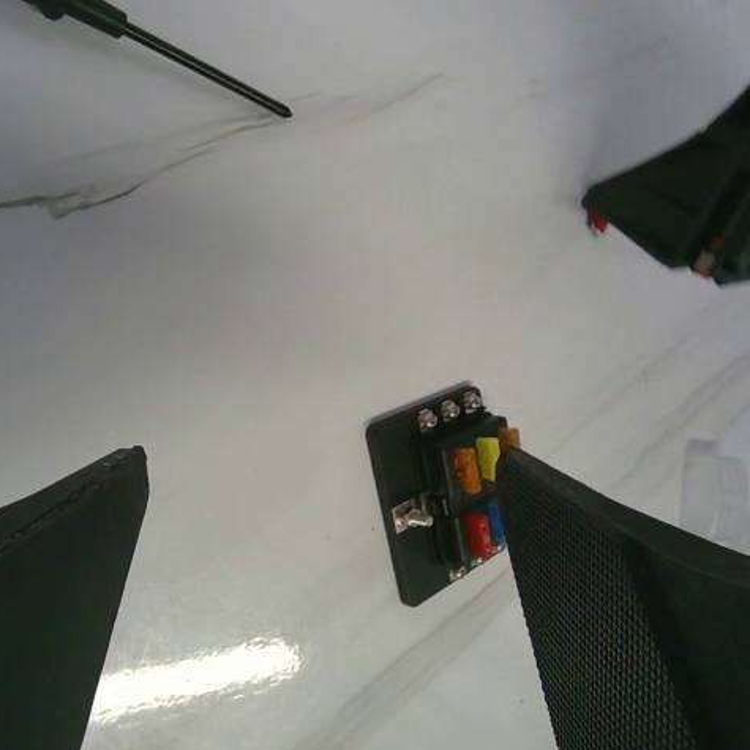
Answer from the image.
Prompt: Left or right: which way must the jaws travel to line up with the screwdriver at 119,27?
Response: Left

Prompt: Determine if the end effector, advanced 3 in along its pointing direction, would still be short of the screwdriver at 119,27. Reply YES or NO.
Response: YES

